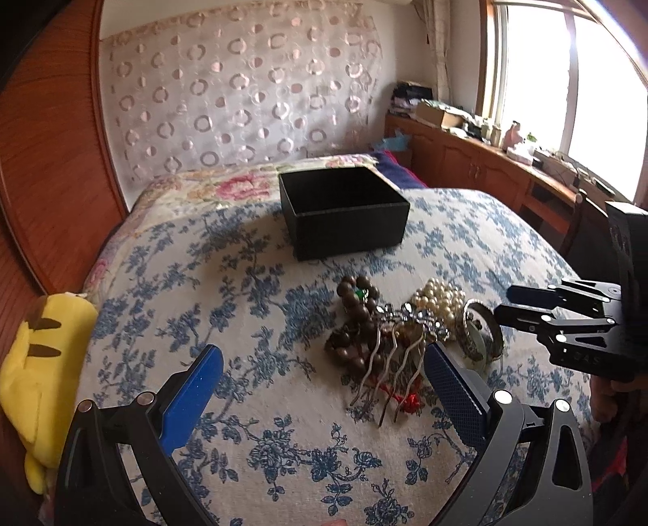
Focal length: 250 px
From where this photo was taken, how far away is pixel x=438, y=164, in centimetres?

154.3

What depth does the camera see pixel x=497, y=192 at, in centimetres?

113.7

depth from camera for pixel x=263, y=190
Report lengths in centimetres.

106.8

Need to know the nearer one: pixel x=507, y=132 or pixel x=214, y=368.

pixel x=214, y=368

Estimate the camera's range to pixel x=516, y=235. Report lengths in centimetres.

32.4

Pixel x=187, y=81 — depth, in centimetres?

125.8

